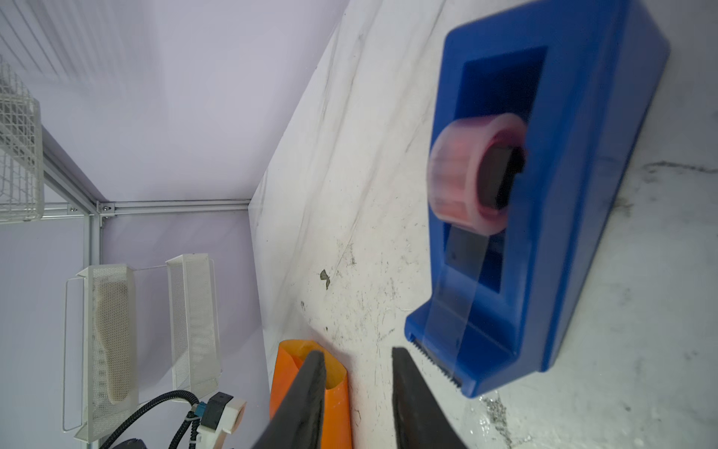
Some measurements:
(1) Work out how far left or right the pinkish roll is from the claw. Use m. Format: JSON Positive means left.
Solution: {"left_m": -0.041}
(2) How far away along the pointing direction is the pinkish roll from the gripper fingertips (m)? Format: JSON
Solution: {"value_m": 0.026}
